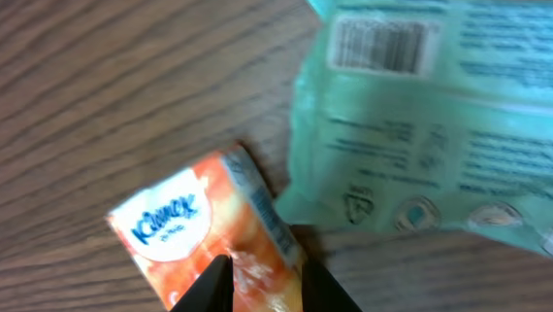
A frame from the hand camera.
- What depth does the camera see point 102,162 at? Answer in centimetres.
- 13.8 cm
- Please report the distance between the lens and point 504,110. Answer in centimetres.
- 8.4 cm
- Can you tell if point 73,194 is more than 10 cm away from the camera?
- Yes
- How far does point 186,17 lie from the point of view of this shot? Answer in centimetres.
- 11.7 cm
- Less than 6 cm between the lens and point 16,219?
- No
